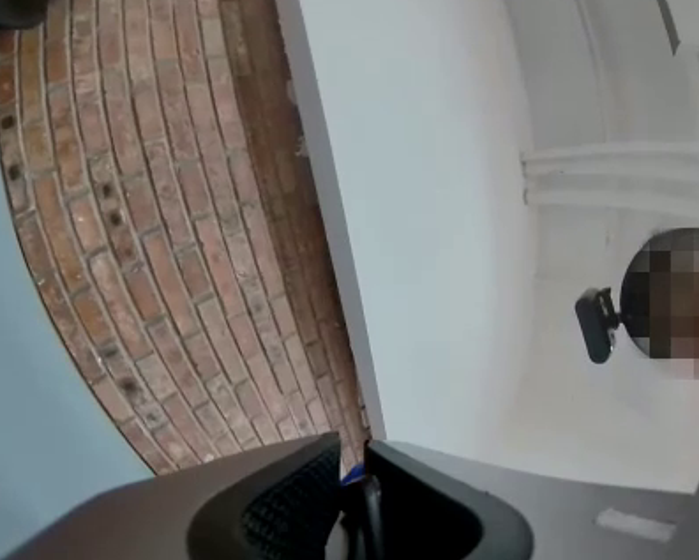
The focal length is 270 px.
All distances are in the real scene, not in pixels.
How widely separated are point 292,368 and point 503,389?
157.1 cm

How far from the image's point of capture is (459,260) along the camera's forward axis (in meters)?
0.966

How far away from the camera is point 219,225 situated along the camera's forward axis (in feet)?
1.913

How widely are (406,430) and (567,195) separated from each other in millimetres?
1554

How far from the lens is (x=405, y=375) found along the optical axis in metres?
0.844

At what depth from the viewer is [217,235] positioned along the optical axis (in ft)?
1.913

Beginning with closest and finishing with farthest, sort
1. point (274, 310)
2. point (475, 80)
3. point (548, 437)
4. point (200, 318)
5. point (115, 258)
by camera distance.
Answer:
point (115, 258), point (200, 318), point (274, 310), point (475, 80), point (548, 437)

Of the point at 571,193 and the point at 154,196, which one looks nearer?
the point at 154,196

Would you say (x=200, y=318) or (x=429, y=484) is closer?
(x=429, y=484)

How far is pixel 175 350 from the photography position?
0.541 meters

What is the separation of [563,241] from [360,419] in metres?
1.659

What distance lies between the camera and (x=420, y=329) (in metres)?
0.862

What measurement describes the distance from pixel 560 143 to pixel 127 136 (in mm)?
1961

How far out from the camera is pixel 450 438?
1.171 metres

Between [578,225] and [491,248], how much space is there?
837 millimetres

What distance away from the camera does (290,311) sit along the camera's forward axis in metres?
0.722

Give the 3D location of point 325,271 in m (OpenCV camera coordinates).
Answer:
(-0.069, -0.026, 0.778)

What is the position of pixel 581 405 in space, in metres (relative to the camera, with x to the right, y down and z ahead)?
(1.833, 0.938, 1.559)

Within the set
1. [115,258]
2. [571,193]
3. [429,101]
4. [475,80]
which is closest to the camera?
[115,258]

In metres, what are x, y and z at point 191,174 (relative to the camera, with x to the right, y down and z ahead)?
(-0.345, -0.239, 0.528)

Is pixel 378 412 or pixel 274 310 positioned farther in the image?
pixel 378 412

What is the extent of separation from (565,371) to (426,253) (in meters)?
1.813

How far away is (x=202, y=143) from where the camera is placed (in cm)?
53.2
